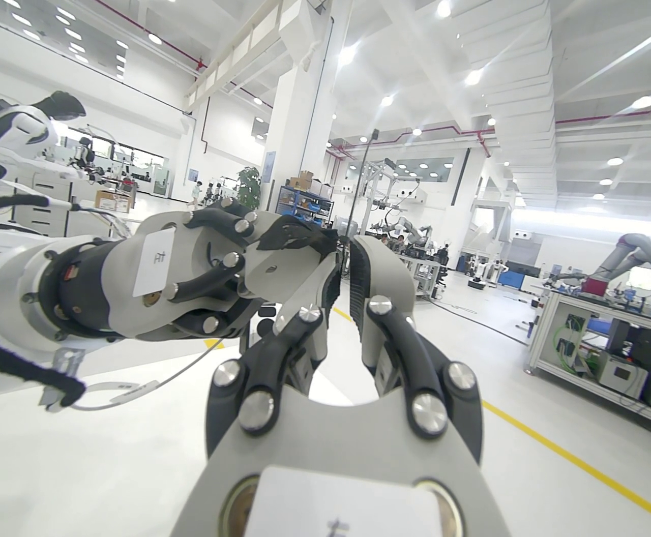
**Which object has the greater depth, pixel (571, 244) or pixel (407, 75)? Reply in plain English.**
Of pixel (571, 244) and pixel (407, 75), the more remote from the camera is pixel (571, 244).

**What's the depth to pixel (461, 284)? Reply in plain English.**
Measured from the camera, pixel (461, 284) is 662 centimetres away.

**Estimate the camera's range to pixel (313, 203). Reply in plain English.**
The distance between the lens and pixel (313, 203) is 508 centimetres.

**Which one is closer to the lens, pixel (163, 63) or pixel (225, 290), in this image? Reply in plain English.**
Looking at pixel (163, 63) and pixel (225, 290), the camera sits closer to pixel (225, 290).

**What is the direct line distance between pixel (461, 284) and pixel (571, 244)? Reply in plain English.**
Taking depth into account, pixel (461, 284) and pixel (571, 244) are 294 centimetres apart.

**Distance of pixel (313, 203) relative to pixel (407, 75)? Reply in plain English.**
The straight-line distance between pixel (407, 75) and pixel (313, 203) is 364 centimetres.

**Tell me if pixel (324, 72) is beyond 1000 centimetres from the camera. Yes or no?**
No.

